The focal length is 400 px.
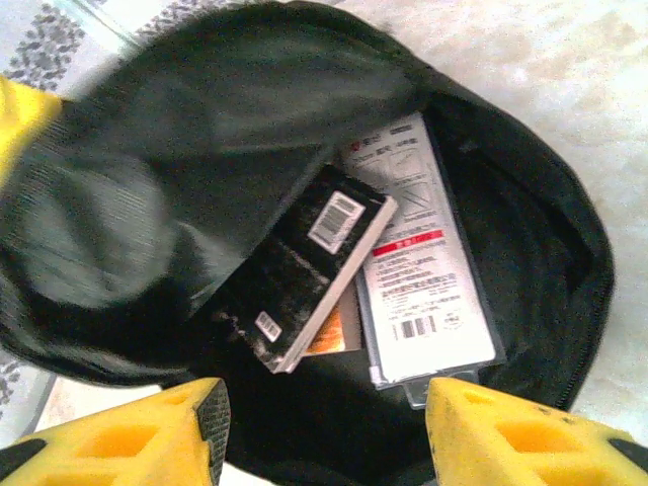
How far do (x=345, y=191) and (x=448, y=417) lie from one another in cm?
22.6

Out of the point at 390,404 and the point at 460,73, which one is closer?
the point at 390,404

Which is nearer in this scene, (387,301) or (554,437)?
(554,437)

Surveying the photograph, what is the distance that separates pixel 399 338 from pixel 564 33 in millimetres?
290

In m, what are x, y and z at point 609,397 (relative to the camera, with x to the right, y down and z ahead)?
(0.164, 0.086, 0.226)

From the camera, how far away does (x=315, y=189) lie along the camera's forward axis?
1.002 feet

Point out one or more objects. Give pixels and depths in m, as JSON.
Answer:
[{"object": "black book", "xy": [304, 268], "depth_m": 0.291}, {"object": "white printed pack", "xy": [420, 272], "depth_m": 0.289}]

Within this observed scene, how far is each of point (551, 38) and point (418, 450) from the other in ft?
1.140

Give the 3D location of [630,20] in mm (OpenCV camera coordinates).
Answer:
(234, -173, 302)

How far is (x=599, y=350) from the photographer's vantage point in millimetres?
237

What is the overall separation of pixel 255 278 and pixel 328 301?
0.220ft

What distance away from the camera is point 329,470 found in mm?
294

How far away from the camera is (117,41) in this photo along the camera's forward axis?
75.5 centimetres

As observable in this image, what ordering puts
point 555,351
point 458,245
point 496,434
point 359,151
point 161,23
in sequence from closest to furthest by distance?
point 496,434, point 555,351, point 458,245, point 359,151, point 161,23

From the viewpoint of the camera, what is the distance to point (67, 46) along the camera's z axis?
2.303 ft

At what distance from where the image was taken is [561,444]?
2.56 inches

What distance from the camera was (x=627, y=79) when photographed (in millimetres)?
287

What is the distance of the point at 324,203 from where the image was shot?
11.69 inches
